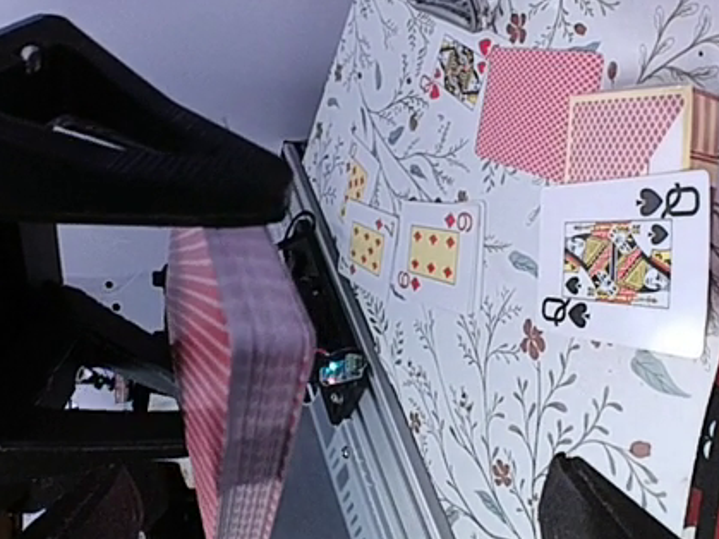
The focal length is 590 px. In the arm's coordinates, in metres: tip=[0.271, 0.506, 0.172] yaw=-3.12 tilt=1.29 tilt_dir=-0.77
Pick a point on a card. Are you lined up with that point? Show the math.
Card: at (625, 244)
Going straight down, the gripper lands at: (336, 499)
Error right in the image ≈ -0.042 m (measured parallel to the ground, though from here the point appears right of the landing spot)
Error up in the image ≈ 0.064 m
Image right, in the arm's axes = (cos(yaw), sin(yaw)) = (cos(-3.12), sin(-3.12)) = (-1.000, -0.022)
Image up, in the arm's axes = (-sin(yaw), cos(yaw)) = (0.022, -1.000)
Move = error right · image right + error up · image up = -0.042 · (-1.000, -0.022) + 0.064 · (0.022, -1.000) = (0.043, -0.063) m
New position = tip + move = (0.271, 0.506) + (0.043, -0.063) = (0.314, 0.443) m
Distance to move = √(0.043² + (-0.063)²) = 0.076 m
Lined up (within 0.02 m)? 0.076 ≥ 0.02, so no
